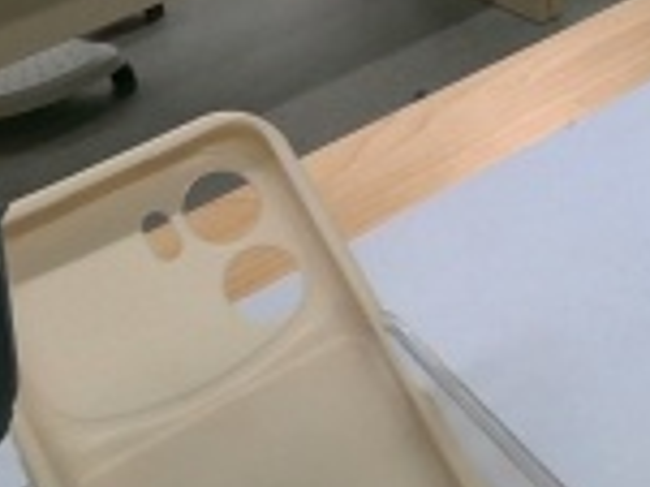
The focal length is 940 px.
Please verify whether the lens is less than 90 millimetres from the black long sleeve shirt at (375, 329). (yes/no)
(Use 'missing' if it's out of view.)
missing
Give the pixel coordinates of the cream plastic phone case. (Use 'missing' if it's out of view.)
(290, 467)
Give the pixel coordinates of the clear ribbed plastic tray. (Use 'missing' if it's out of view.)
missing
